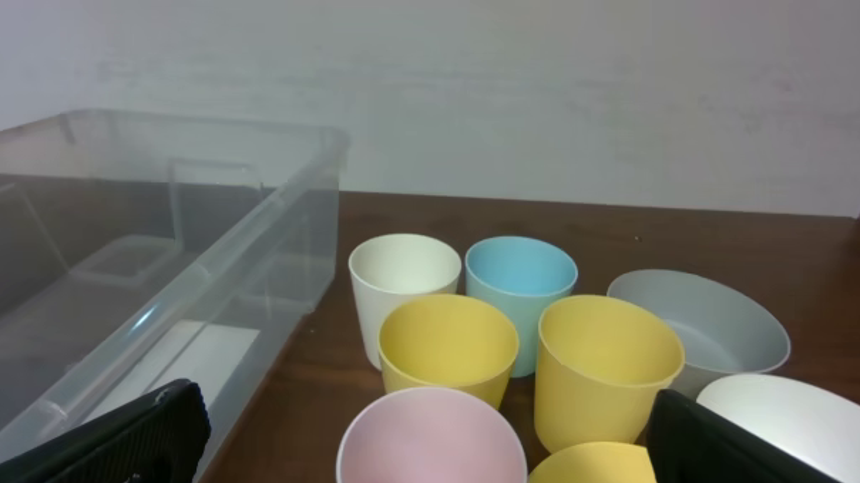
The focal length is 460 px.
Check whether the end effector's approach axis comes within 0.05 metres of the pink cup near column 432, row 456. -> No.
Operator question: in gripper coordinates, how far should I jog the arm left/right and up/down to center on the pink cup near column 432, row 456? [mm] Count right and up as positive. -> [5, -116]
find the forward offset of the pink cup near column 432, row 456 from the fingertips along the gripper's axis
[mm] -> 96
